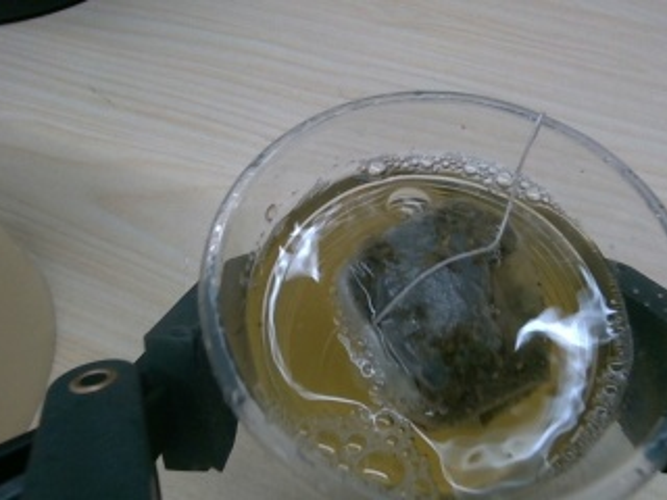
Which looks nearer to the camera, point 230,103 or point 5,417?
point 5,417

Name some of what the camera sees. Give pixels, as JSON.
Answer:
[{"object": "tea bag", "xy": [449, 313]}]

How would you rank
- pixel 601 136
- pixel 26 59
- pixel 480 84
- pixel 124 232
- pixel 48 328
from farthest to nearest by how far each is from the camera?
pixel 26 59
pixel 480 84
pixel 601 136
pixel 124 232
pixel 48 328

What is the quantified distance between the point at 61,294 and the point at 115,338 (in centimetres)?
3.0

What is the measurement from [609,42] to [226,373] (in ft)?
0.940

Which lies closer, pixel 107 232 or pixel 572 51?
pixel 107 232

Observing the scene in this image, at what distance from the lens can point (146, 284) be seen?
17.2 centimetres

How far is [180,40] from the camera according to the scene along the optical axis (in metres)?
0.257

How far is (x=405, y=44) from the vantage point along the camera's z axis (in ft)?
0.821

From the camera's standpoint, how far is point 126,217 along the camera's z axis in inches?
7.47

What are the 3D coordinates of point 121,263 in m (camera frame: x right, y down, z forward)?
(-0.079, 0.005, 0.178)

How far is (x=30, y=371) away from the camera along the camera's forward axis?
0.149 meters

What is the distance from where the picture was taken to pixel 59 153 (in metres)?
0.212

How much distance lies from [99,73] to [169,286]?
140 millimetres

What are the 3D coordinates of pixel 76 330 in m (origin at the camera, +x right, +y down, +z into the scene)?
(-0.088, 0.028, 0.163)

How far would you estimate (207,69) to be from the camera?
0.243m

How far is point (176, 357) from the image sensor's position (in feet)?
0.236

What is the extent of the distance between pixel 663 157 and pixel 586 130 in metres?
0.037
